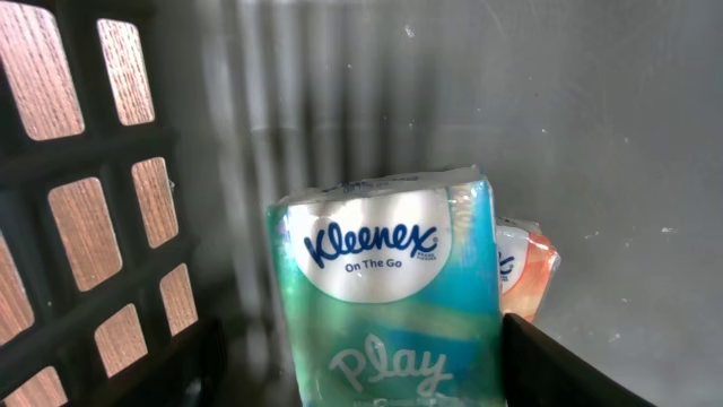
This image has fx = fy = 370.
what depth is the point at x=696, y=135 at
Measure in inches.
~4.4 in
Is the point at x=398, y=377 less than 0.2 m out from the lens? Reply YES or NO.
YES
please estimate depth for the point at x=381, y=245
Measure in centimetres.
~7.9 cm
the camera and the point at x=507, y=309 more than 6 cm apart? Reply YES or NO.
YES
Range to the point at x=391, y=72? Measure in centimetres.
~11.3 cm
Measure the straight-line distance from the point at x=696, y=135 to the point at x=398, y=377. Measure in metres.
~0.116 m
